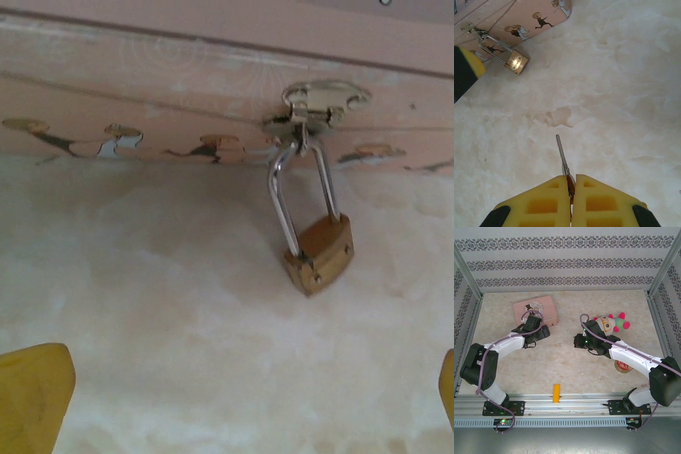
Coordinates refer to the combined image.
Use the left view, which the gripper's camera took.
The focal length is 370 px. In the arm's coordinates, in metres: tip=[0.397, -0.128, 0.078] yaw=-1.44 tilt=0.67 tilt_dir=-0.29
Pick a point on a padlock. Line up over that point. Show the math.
Padlock: pixel (320, 257)
Going straight down, the gripper lands at: (209, 334)
Error right in the picture ≈ 0.037 m
Error up in the picture ≈ 0.030 m
Picture right, in the arm's axes = (cos(yaw), sin(yaw)) = (cos(-1.44), sin(-1.44)) = (0.130, -0.991)
Picture up, in the arm's axes = (-sin(yaw), cos(yaw)) = (0.991, 0.130)
Move = error right × picture right + error up × picture up = 0.037 × (0.130, -0.991) + 0.030 × (0.991, 0.130) = (0.035, -0.033) m
New position = tip + move = (0.397, -0.128) + (0.035, -0.033) = (0.432, -0.161) m
Length of the move = √(0.035² + (-0.033)²) = 0.048 m
Lined up to begin with (within 0.02 m)? 0.048 ≥ 0.02, so no
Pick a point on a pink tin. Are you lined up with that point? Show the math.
Pink tin: pixel (146, 95)
Going straight down, the gripper lands at: (209, 334)
Error right in the picture ≈ -0.031 m
Error up in the picture ≈ 0.067 m
Picture right, in the arm's axes = (cos(yaw), sin(yaw)) = (cos(-1.44), sin(-1.44)) = (0.130, -0.991)
Picture up, in the arm's axes = (-sin(yaw), cos(yaw)) = (0.991, 0.130)
Move = error right × picture right + error up × picture up = -0.031 × (0.130, -0.991) + 0.067 × (0.991, 0.130) = (0.062, 0.039) m
New position = tip + move = (0.397, -0.128) + (0.062, 0.039) = (0.459, -0.089) m
Length of the move = √(0.062² + 0.039²) = 0.073 m
Lined up (within 0.02 m)? 0.073 ≥ 0.02, so no
